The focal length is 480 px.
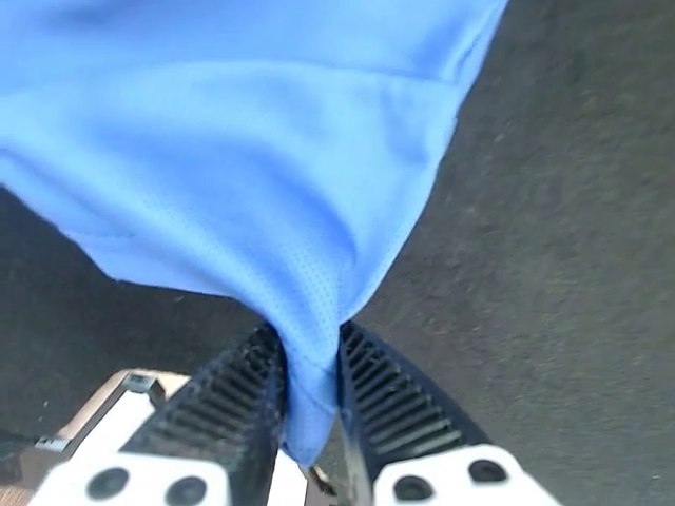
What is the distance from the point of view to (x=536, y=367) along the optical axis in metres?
0.20

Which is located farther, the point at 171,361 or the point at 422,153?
the point at 171,361

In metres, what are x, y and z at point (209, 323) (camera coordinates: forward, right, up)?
(0.200, -0.051, -0.033)

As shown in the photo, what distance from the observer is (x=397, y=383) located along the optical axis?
0.331 feet

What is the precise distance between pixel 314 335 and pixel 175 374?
118 mm

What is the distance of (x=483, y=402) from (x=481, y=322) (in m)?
0.04

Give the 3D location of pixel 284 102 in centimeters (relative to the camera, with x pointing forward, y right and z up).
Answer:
(14.6, -1.5, 4.3)

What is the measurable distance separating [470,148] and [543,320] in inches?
3.14

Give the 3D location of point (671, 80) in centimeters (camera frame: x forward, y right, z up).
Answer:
(15.5, 11.0, 5.3)

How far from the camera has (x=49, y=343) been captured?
20.8 centimetres

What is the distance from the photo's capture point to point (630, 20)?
148mm

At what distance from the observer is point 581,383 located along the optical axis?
0.680 ft

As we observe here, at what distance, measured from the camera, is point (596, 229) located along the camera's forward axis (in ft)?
0.58

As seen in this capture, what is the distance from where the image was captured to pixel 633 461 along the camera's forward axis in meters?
0.23

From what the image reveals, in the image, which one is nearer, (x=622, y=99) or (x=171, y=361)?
(x=622, y=99)

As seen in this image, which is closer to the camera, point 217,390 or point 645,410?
point 217,390

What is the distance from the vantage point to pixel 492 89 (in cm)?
15.7

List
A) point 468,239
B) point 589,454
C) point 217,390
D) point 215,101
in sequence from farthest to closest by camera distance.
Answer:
point 589,454 → point 468,239 → point 215,101 → point 217,390

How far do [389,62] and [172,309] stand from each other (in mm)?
128

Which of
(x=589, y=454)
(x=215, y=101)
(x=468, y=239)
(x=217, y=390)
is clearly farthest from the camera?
(x=589, y=454)

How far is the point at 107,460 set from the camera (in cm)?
7.7

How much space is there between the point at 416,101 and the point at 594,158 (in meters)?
0.07

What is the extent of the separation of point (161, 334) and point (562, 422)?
18.2cm
